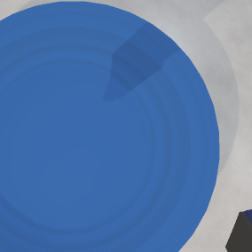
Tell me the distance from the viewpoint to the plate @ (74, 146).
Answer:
147 millimeters.
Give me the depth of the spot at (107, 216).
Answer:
142 millimeters.
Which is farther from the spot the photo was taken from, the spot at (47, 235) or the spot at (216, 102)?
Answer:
The spot at (216, 102).
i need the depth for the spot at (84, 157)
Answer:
147 millimeters.
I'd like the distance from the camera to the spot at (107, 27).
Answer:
150 millimeters.
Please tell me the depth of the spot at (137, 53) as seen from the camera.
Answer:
153 millimeters.
